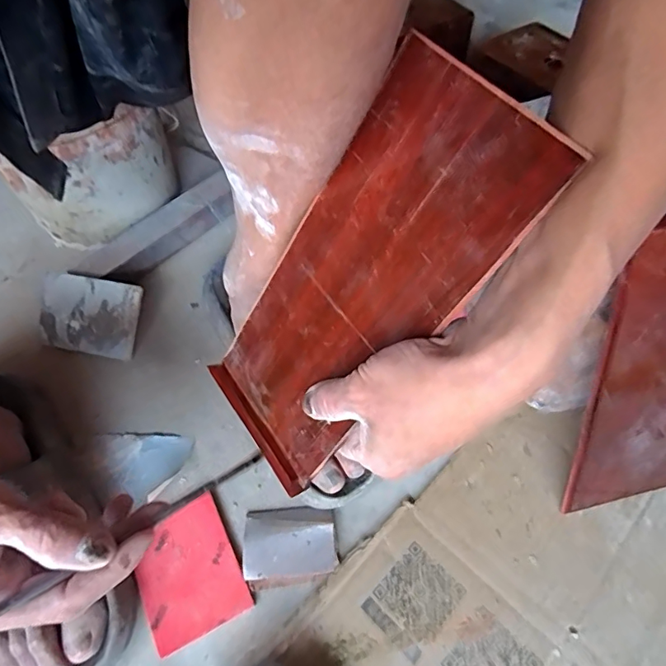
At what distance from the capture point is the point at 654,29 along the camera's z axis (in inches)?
6.83

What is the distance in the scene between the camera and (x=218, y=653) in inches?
14.12

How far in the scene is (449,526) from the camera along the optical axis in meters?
0.395

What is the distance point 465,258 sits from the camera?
0.775ft

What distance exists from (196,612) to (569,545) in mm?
293

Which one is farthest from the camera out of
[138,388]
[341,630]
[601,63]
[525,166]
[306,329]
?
[138,388]

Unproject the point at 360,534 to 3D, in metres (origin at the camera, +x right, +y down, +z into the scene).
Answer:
(0.023, 0.165, 0.399)

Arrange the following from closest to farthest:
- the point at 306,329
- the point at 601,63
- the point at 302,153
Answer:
the point at 601,63, the point at 302,153, the point at 306,329

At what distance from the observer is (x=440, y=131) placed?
0.783 ft

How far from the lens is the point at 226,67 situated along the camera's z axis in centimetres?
21.5

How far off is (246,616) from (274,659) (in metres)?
0.037

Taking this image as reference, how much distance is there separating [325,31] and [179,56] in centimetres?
10.1

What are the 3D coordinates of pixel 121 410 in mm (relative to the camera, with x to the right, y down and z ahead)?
(-201, 73, 461)

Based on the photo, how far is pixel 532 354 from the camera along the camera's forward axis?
19.8cm

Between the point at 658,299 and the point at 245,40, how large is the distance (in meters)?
0.268

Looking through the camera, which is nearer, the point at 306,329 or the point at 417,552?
the point at 306,329

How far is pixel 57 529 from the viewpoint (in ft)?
0.808

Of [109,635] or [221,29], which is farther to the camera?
[109,635]

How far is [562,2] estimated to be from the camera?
87.3 cm

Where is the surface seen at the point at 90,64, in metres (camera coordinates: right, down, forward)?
(-0.139, -0.154, 0.279)

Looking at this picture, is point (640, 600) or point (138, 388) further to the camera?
point (138, 388)

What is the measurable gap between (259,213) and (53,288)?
28.4 centimetres

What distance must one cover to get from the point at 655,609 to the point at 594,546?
0.176 ft
